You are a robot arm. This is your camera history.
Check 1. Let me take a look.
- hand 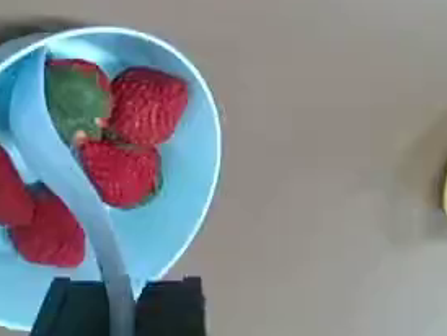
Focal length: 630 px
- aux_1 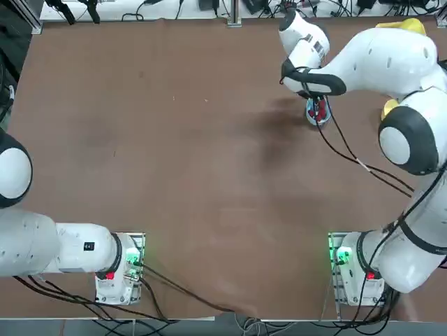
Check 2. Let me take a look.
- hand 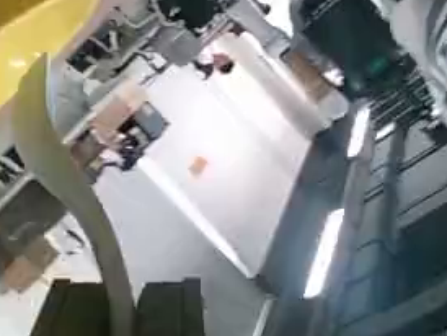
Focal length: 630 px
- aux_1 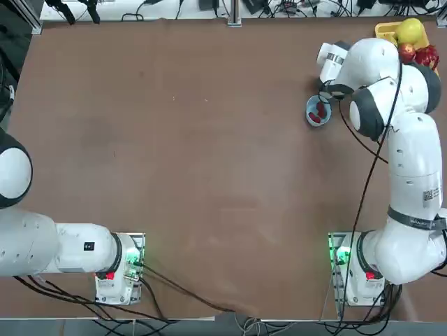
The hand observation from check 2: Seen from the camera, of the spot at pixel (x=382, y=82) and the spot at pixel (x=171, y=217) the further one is the spot at pixel (x=171, y=217).
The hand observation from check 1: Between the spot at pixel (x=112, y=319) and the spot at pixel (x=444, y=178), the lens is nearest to the spot at pixel (x=112, y=319).
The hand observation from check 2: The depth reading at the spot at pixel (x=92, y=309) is 5in.
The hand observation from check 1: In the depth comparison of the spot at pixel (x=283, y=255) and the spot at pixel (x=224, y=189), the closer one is the spot at pixel (x=224, y=189).
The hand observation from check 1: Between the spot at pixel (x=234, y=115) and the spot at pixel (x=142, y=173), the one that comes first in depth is the spot at pixel (x=142, y=173).
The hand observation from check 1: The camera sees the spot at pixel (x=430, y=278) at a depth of 22in.
